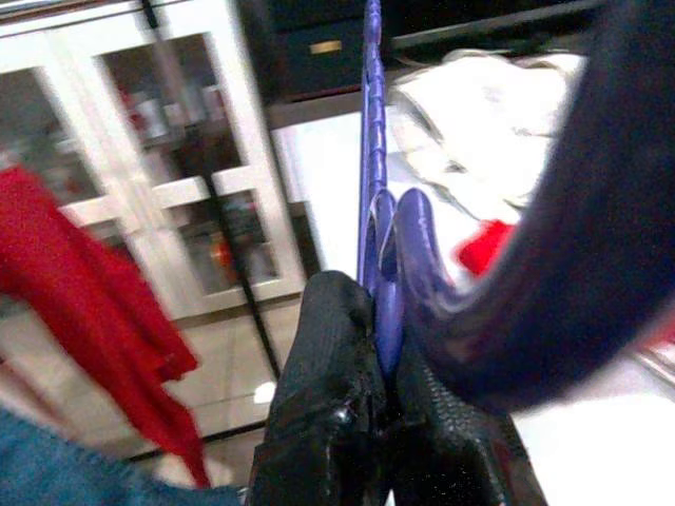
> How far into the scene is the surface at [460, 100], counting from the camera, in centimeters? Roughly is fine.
34 centimeters
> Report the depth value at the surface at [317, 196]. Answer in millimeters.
380 millimeters
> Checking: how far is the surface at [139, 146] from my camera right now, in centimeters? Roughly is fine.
99 centimeters
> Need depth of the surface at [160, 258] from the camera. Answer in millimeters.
1165 millimeters
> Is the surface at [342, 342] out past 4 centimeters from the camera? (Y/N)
Y
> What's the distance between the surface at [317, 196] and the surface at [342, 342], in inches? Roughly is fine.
13 inches
